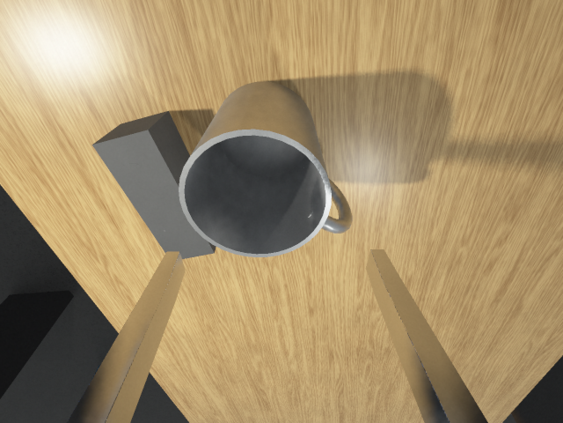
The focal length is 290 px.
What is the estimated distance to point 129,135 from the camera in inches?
7.78

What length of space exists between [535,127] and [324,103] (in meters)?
0.179

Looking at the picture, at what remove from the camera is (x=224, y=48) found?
8.06 inches

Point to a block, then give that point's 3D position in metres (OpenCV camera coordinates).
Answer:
[154,179], at (-0.097, -0.025, 0.218)

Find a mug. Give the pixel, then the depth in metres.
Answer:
(260, 176), 0.261 metres

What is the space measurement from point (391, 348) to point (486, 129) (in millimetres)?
346

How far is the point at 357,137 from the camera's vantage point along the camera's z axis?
0.244m

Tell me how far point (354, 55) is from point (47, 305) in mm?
1890

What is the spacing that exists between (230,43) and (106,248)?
10.00 inches

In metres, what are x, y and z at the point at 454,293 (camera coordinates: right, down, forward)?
(0.220, 0.104, 0.363)

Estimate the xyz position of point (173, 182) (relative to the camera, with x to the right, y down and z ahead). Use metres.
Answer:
(-0.083, -0.022, 0.220)

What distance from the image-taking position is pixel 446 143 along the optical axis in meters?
0.246

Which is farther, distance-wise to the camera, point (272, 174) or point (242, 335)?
point (242, 335)

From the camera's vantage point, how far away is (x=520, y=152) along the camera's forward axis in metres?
0.251

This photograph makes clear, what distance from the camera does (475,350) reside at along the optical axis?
444 mm

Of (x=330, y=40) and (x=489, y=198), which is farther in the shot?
(x=489, y=198)

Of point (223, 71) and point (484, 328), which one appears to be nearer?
point (223, 71)

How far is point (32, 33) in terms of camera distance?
20.0 centimetres

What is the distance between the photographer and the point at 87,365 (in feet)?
6.682
